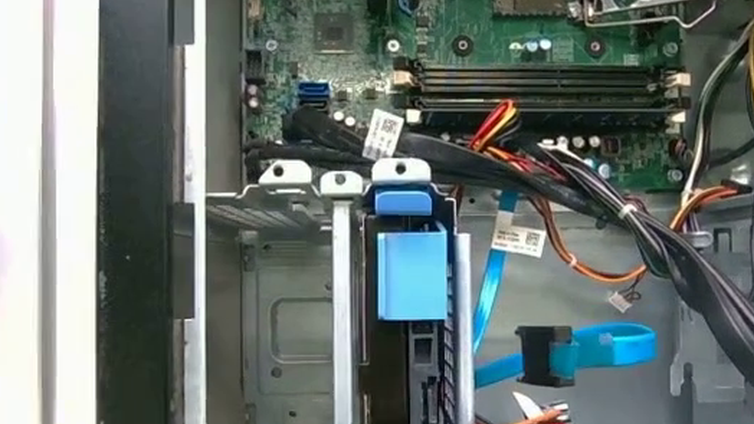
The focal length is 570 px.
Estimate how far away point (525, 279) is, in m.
0.333
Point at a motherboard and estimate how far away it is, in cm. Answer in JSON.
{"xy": [422, 7], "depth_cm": 32.0}
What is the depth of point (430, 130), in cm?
31.1
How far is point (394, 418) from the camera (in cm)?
17.4
